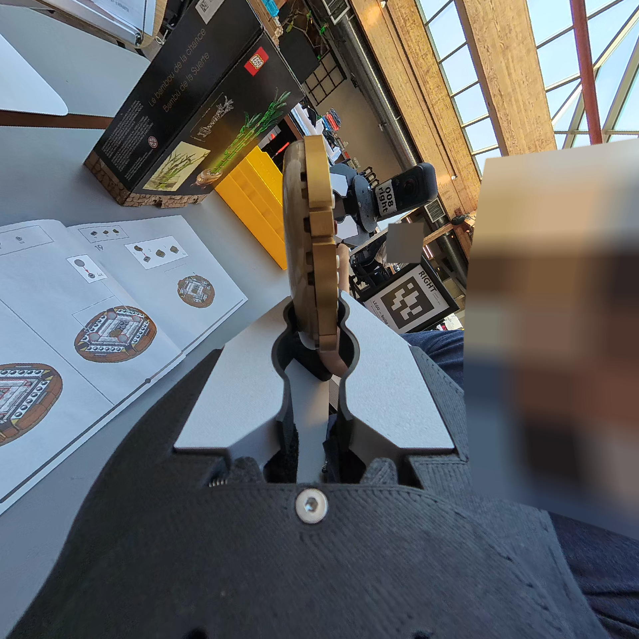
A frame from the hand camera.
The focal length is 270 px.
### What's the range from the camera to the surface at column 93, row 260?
about 26.7cm

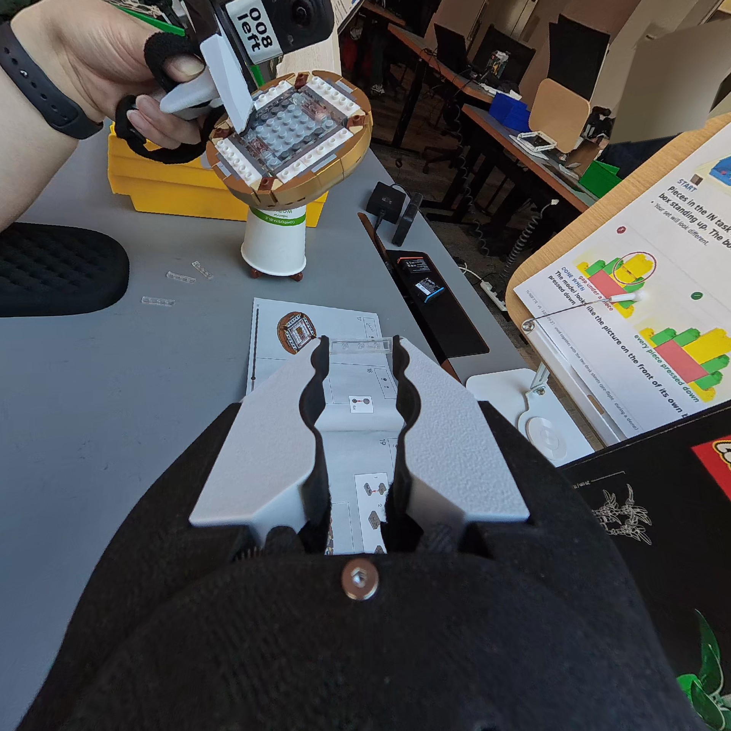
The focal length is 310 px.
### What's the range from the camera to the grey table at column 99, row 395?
about 28.3cm

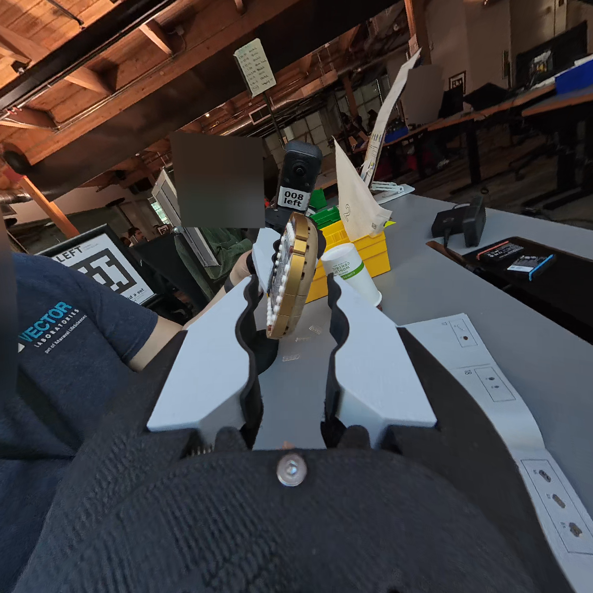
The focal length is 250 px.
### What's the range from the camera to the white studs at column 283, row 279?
about 16.3cm

